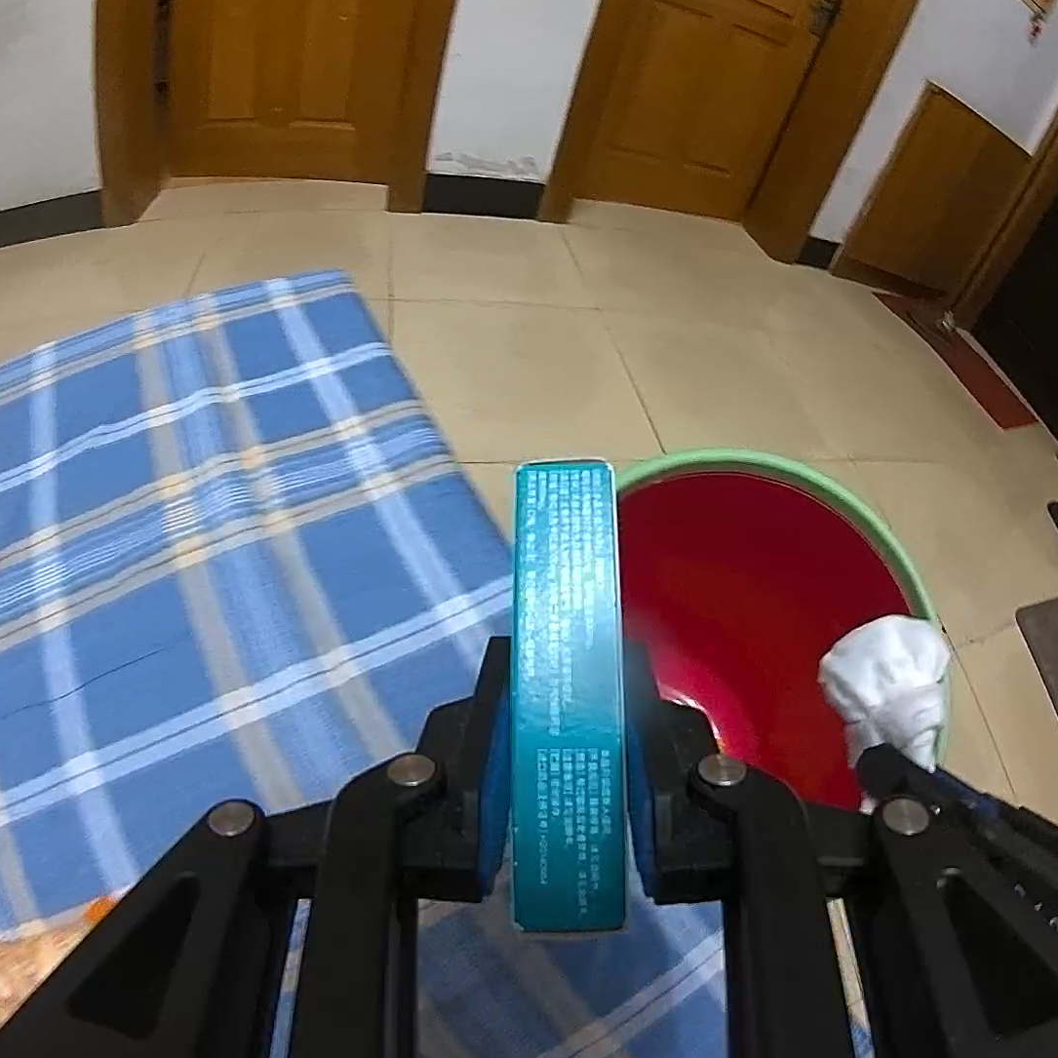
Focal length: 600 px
[request] Considering only width, is the long teal carton located at (568, 695) narrow enough to pass between fingers opened to 2 inches? Format: JSON
[reply] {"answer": true}
[request] which direction does the white bundled cloth located at (882, 678) need to be dragged to reach the long teal carton located at (568, 695), right or left? Format: JSON
[reply] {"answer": "left"}
[request] Looking at the long teal carton located at (568, 695), would the white bundled cloth located at (882, 678) have to come closer to the camera or go farther from it to end up there? Format: JSON
[reply] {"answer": "closer"}
